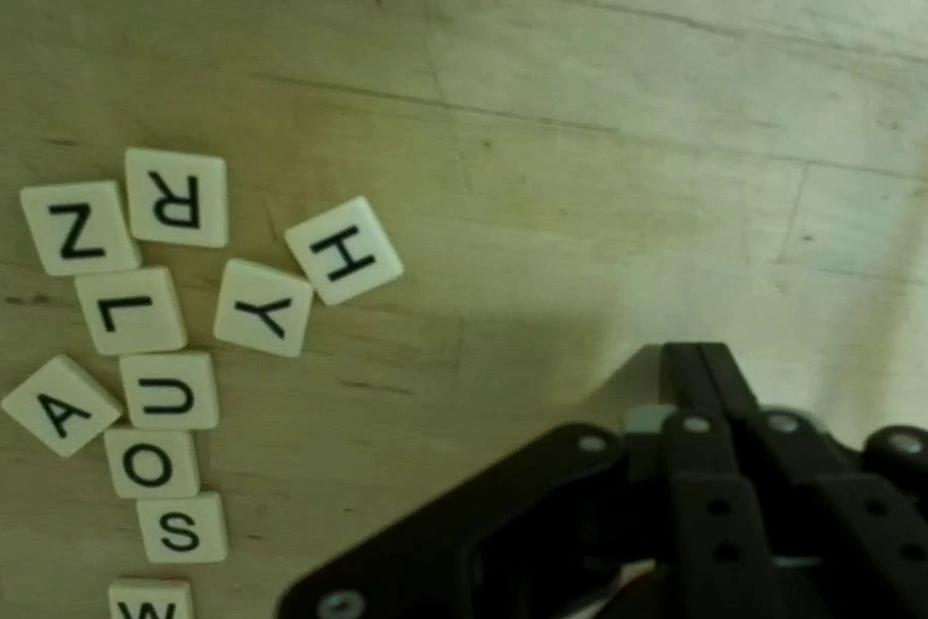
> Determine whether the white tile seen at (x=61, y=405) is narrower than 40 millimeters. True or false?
True.
